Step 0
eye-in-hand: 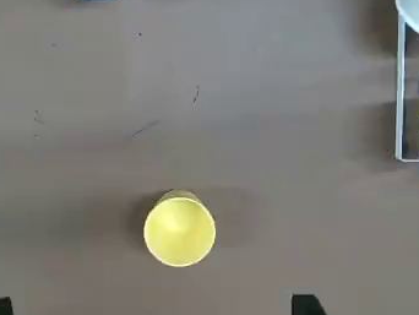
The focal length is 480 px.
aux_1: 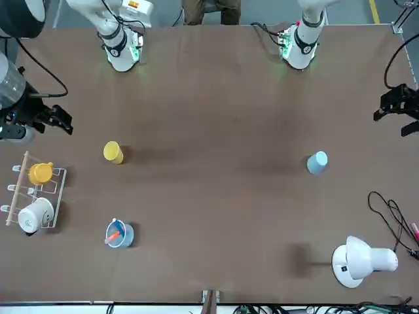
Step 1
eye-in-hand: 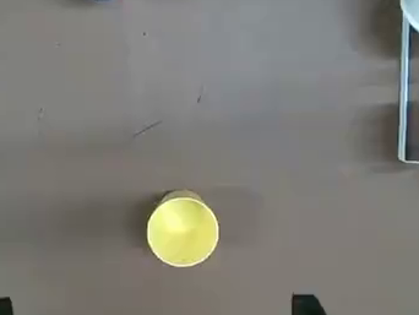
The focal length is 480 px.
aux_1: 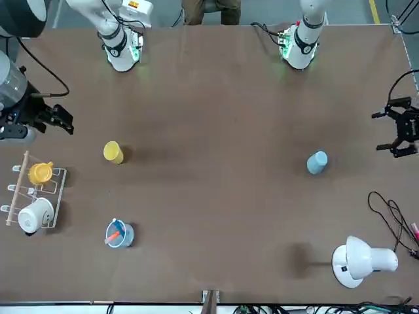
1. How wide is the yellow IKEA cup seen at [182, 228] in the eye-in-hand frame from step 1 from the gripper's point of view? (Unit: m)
0.079
